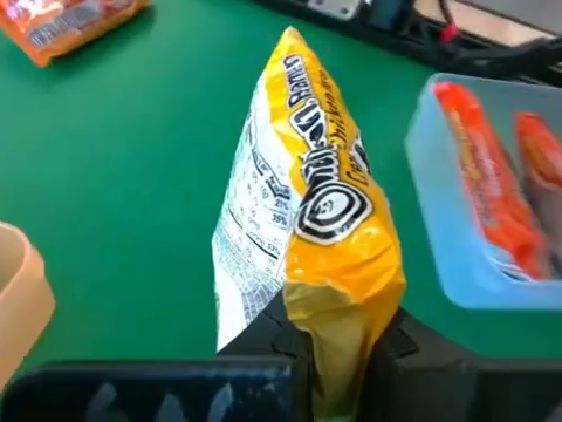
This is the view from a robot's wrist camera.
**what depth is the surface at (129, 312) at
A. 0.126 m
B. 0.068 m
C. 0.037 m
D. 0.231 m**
D

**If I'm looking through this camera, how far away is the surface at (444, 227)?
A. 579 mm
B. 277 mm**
B

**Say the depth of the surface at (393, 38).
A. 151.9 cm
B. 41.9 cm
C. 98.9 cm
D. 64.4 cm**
B

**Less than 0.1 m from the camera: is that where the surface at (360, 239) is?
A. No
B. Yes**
B

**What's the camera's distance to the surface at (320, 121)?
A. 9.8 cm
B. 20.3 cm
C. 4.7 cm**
A

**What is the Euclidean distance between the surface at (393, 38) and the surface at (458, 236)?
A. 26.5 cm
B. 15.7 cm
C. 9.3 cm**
A

